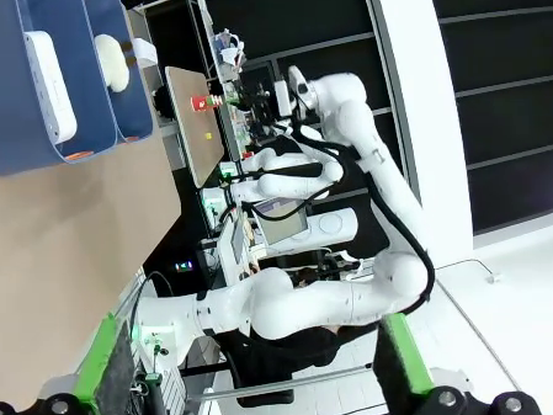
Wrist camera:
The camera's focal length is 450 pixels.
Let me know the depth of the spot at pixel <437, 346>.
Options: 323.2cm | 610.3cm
323.2cm
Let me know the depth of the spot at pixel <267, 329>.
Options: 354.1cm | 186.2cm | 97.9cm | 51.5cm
97.9cm
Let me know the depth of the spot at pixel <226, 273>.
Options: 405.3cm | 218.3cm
218.3cm
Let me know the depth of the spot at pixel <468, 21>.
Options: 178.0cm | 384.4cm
384.4cm
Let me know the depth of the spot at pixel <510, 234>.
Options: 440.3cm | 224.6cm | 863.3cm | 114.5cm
440.3cm
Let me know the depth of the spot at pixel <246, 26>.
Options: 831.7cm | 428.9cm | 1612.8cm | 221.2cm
428.9cm
